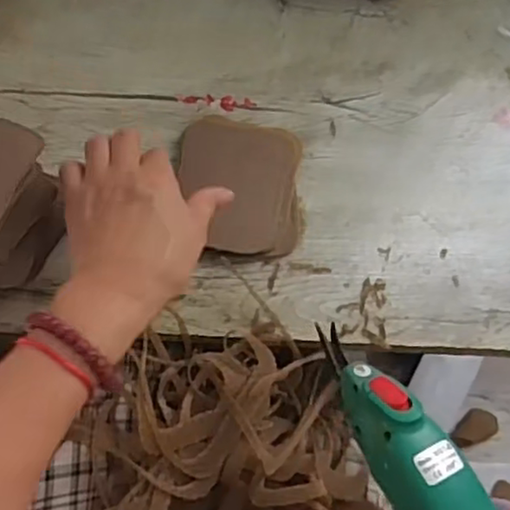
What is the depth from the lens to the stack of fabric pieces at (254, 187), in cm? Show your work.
Edges: (239, 121), (239, 255)
True span across the view ≈ 11.0 cm
Span in pixels = 255 - 121 = 134 px
Focal length ≈ 650 px
Depth = focal length · true span / span in pixels = 650 · 11.0 / 134 = 53.4 cm
